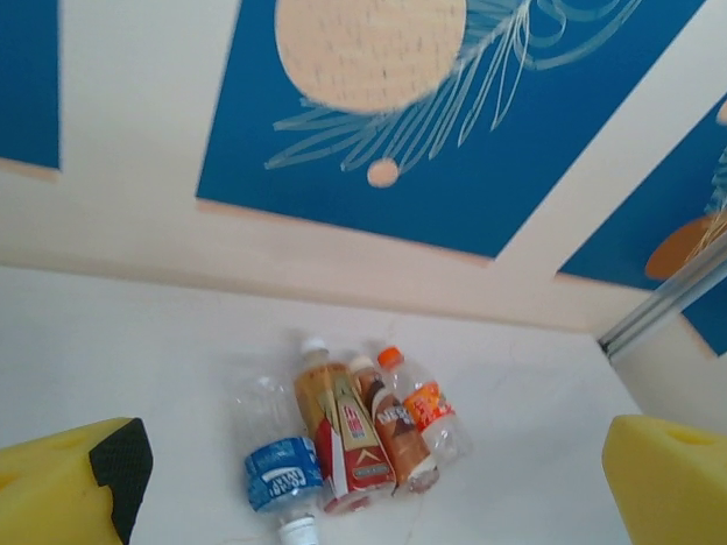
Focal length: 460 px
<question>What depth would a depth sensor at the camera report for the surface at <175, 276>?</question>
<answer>56.4 cm</answer>
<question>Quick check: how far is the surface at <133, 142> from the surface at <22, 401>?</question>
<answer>25.4 cm</answer>
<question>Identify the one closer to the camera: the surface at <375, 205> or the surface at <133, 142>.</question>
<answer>the surface at <133, 142></answer>
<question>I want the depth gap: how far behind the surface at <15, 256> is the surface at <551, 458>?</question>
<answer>11.6 cm</answer>
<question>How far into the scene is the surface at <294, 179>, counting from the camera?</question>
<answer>50.0 cm</answer>
